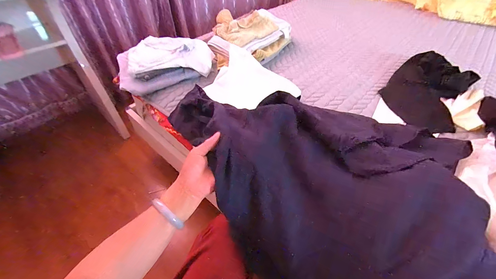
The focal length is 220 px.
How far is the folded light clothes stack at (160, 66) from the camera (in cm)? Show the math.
Edges: (119, 84), (214, 54)
Physical size ≈ 35.5 cm
Size in the image = √((214 − 119)² + (84 − 54)²) = 100 px
Depth = focal length × physical size ÷ size in the image = 220 × 35.5 ÷ 100 = 78.1 cm
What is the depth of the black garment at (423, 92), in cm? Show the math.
Edges: (378, 90), (455, 129)
Physical size ≈ 27.5 cm
Size in the image = √((455 − 378)² + (129 − 90)²) = 86 px
Depth = focal length × physical size ÷ size in the image = 220 × 27.5 ÷ 86 = 70.3 cm
